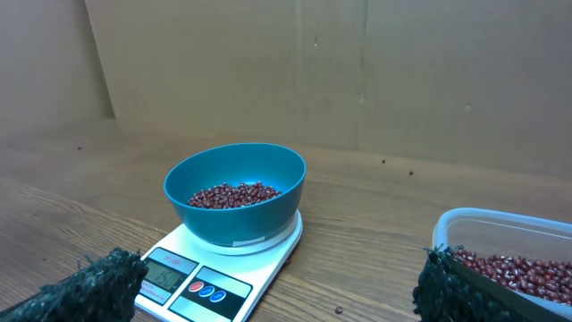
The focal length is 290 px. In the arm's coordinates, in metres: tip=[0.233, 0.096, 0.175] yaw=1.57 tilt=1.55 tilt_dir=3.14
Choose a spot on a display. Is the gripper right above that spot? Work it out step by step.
Display: at (162, 276)
Where the gripper would land: below the picture
Error right in the picture ≈ -0.141 m
Error up in the picture ≈ 0.159 m
Picture right, in the arm's axes = (cos(yaw), sin(yaw)) = (cos(1.57), sin(1.57)) = (0.001, 1.000)
Picture up, in the arm's axes = (-sin(yaw), cos(yaw)) = (-1.000, 0.001)
Move = error right · picture right + error up · picture up = -0.141 · (0.001, 1.000) + 0.159 · (-1.000, 0.001) = (-0.159, -0.141) m
Goal = tip + move = (0.233, 0.096) + (-0.159, -0.141) = (0.074, -0.045) m
Length of the move = √((-0.159)² + (-0.141)²) = 0.213 m
Lined up (within 0.02 m)? 0.213 ≥ 0.02, so no
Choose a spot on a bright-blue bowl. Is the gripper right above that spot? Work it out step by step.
Bright-blue bowl: at (243, 162)
Where the gripper would land: below the picture
Error right in the picture ≈ -0.065 m
Error up in the picture ≈ 0.314 m
Picture right, in the arm's axes = (cos(yaw), sin(yaw)) = (cos(1.57), sin(1.57)) = (0.001, 1.000)
Picture up, in the arm's axes = (-sin(yaw), cos(yaw)) = (-1.000, 0.001)
Move = error right · picture right + error up · picture up = -0.065 · (0.001, 1.000) + 0.314 · (-1.000, 0.001) = (-0.314, -0.065) m
Goal = tip + move = (0.233, 0.096) + (-0.314, -0.065) = (-0.081, 0.031) m
Length of the move = √((-0.314)² + (-0.065)²) = 0.321 m
Lined up (within 0.02 m)? 0.321 ≥ 0.02, so no
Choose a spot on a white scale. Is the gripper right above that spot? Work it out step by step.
White scale: at (207, 282)
Where the gripper would land: below the picture
Error right in the picture ≈ -0.088 m
Error up in the picture ≈ 0.148 m
Picture right, in the arm's axes = (cos(yaw), sin(yaw)) = (cos(1.57), sin(1.57)) = (0.001, 1.000)
Picture up, in the arm's axes = (-sin(yaw), cos(yaw)) = (-1.000, 0.001)
Move = error right · picture right + error up · picture up = -0.088 · (0.001, 1.000) + 0.148 · (-1.000, 0.001) = (-0.148, -0.088) m
Goal = tip + move = (0.233, 0.096) + (-0.148, -0.088) = (0.085, 0.008) m
Length of the move = √((-0.148)² + (-0.088)²) = 0.172 m
Lined up (within 0.02 m)? 0.172 ≥ 0.02, so no
